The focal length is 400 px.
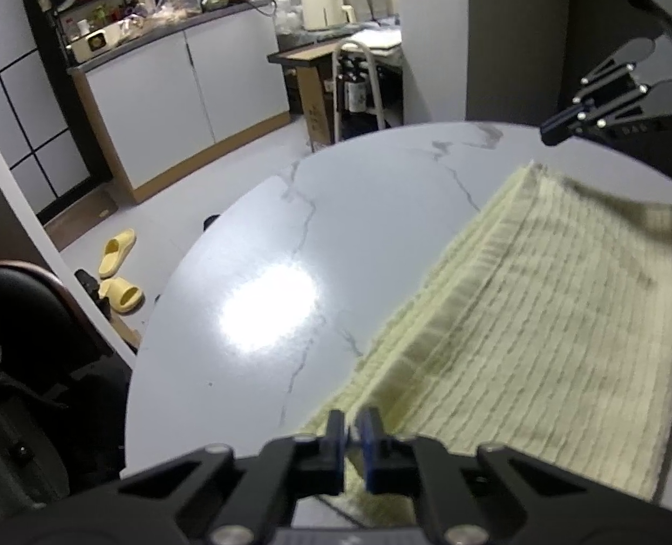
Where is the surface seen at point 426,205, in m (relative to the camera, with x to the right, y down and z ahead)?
(0.072, -0.055, 0.312)

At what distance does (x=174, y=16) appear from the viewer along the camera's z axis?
57.48 inches

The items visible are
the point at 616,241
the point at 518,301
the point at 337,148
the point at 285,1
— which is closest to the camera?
the point at 518,301

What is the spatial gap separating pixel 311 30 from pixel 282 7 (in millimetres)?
247

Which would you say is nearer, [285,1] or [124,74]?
[124,74]

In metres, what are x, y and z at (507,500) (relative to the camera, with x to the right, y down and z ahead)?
(0.035, 0.046, 0.066)

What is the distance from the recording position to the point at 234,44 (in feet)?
5.593

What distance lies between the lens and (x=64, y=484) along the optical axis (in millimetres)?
335

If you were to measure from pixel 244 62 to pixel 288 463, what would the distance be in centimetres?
210.4

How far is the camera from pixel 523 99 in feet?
4.458

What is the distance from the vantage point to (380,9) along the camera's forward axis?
1971 mm

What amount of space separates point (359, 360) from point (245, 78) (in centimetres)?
202.0

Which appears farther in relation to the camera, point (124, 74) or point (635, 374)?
point (124, 74)

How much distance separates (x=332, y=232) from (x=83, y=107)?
199.3 centimetres

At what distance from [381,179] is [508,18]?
116.0 centimetres

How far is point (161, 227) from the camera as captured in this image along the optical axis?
1.621 meters

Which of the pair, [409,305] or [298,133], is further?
[298,133]

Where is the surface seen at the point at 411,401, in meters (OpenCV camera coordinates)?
(0.038, 0.064, 0.189)

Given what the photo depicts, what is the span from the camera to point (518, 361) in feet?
0.646

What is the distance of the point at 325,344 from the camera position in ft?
0.738

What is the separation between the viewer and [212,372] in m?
0.221

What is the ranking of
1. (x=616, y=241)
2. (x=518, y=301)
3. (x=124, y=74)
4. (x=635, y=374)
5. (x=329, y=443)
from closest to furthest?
(x=329, y=443), (x=635, y=374), (x=518, y=301), (x=616, y=241), (x=124, y=74)

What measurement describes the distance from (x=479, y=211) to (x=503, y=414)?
0.576 feet
